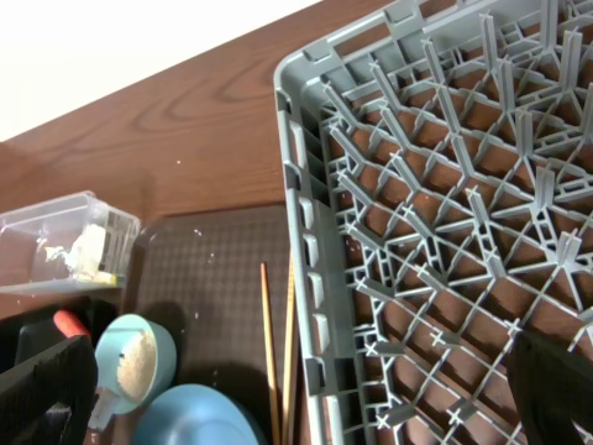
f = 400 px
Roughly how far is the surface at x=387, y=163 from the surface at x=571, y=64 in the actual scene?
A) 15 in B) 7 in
B) 7 in
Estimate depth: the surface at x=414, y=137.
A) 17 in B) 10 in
A) 17 in
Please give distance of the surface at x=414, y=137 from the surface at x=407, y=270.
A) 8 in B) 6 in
B) 6 in
